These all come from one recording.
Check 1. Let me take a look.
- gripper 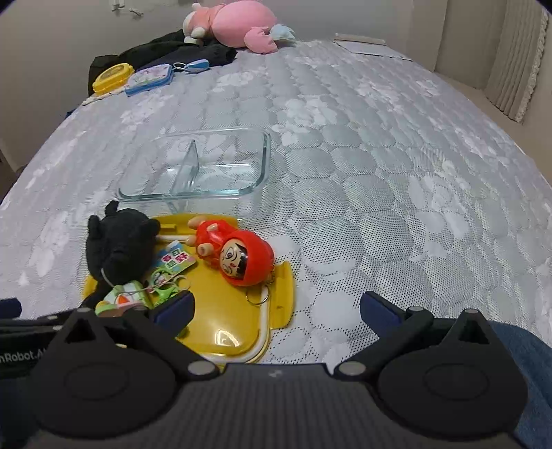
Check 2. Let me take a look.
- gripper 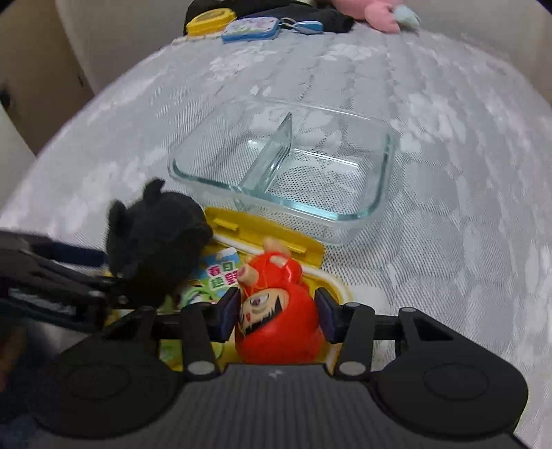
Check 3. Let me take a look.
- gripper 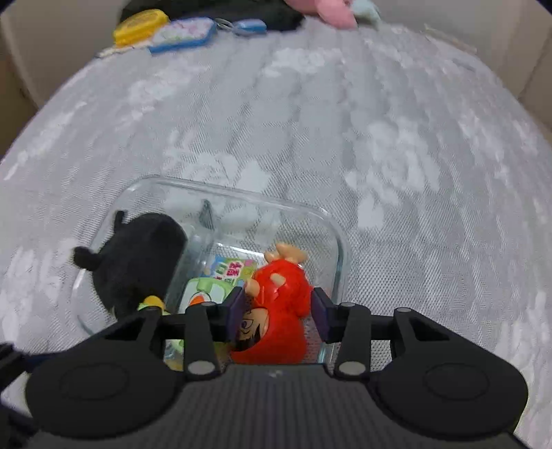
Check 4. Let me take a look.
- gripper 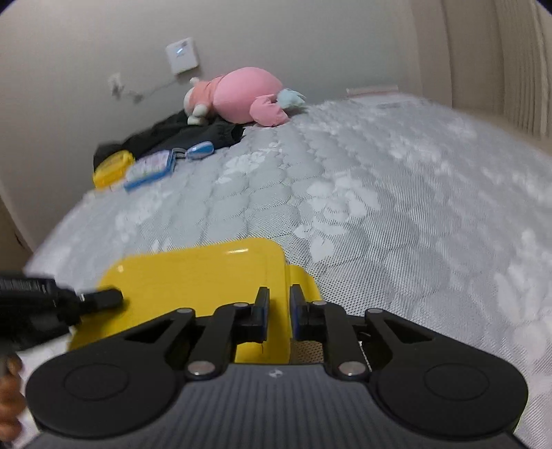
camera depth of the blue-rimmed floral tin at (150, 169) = 24.2 inches
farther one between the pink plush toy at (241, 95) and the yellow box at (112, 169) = the pink plush toy
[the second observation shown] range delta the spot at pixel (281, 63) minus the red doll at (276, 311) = 12.5 inches
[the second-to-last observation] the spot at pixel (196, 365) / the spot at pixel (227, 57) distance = 20.5 inches
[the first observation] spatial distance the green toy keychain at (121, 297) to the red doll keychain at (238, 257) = 4.9 inches
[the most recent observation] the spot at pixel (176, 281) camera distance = 7.7 inches
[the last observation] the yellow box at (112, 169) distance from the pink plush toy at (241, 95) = 19.7 inches
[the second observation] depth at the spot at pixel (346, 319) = 3.7 inches
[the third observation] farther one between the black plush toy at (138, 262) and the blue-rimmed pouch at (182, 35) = the blue-rimmed pouch
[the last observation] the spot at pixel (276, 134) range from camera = 28.5 inches
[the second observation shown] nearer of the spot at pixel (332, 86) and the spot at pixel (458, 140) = the spot at pixel (458, 140)
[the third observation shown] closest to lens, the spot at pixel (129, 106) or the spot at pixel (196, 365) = the spot at pixel (196, 365)
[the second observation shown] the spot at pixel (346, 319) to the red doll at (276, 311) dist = 1.3 inches
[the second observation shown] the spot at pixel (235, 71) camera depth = 16.8 inches
